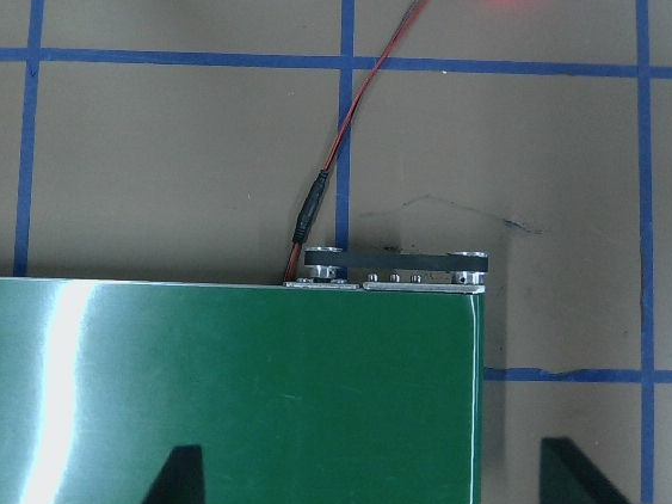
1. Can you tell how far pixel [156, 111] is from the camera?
Depth: 42.4 centimeters.
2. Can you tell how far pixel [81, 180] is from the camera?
Depth: 41.9 centimeters.
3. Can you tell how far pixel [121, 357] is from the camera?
Depth: 35.8 centimeters.
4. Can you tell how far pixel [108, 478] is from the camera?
Depth: 35.5 centimeters.
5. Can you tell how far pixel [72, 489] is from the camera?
Depth: 35.4 centimeters.
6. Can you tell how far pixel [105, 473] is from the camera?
Depth: 35.5 centimeters.
